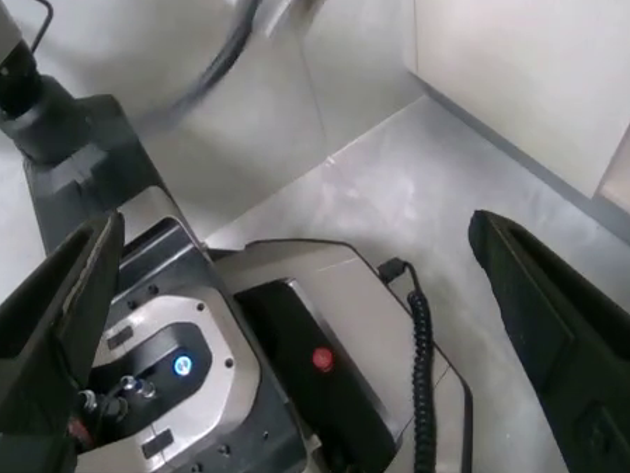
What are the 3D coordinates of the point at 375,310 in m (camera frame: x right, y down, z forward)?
(0.079, 0.099, 0.625)

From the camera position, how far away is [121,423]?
375 millimetres

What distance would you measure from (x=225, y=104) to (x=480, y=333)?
0.584 meters

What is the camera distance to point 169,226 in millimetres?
441

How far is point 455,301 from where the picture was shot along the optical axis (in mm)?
839

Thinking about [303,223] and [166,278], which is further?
[303,223]

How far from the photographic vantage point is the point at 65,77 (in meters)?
0.631

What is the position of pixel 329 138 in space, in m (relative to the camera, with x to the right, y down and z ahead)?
(0.028, -0.206, 0.974)

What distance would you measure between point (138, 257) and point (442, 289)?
588 millimetres

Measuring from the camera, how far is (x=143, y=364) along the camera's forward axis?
387mm

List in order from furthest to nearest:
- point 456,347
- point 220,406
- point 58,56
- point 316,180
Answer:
point 316,180, point 456,347, point 58,56, point 220,406

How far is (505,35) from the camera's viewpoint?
0.646 meters

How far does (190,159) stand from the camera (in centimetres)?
84.3

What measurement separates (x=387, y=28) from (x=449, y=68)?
139 mm

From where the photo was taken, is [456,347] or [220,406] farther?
[456,347]

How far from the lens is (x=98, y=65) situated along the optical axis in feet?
2.098

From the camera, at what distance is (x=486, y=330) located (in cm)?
80.1

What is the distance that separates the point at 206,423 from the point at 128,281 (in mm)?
158

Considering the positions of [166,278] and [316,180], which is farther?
[316,180]

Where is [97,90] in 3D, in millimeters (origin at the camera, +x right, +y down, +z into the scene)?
(-330, -222, 666)

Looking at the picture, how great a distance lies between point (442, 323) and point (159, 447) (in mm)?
589

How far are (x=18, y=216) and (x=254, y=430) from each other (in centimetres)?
64.0

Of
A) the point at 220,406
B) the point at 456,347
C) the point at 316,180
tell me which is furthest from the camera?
the point at 316,180
